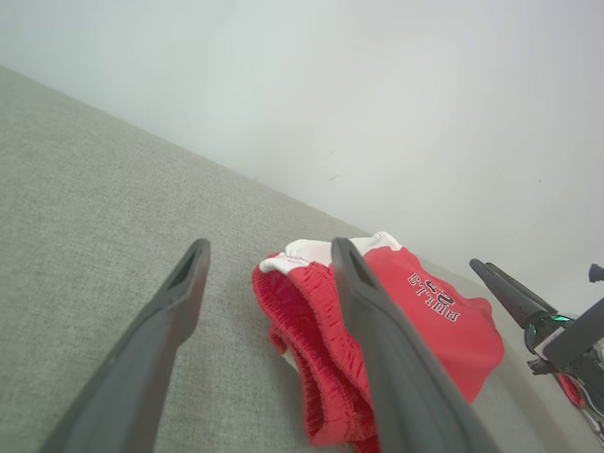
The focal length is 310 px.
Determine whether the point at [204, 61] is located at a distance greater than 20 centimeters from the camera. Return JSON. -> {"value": true}
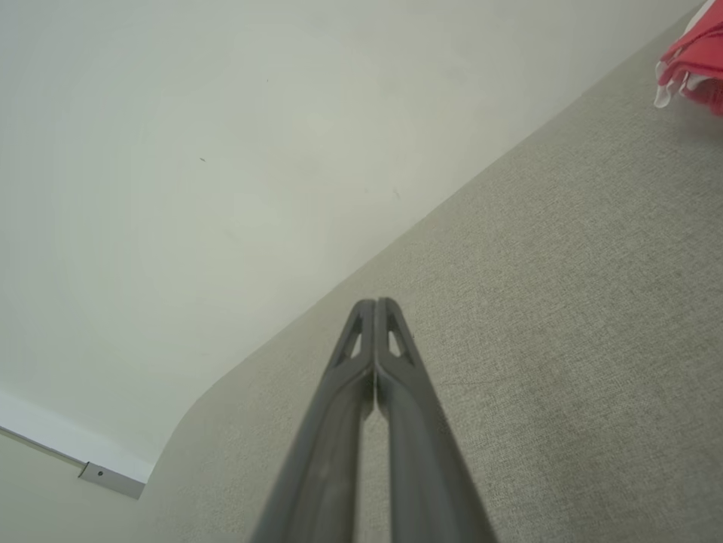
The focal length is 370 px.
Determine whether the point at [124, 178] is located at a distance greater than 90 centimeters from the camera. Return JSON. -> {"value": false}
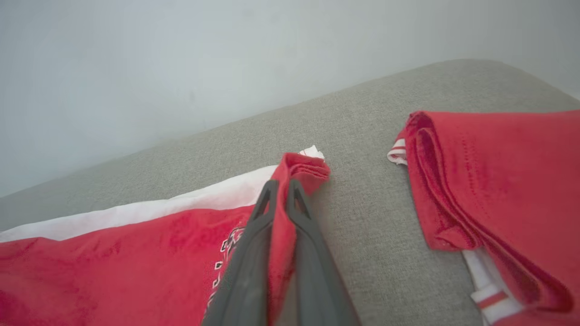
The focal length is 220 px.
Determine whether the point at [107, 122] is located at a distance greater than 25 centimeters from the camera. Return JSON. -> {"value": true}
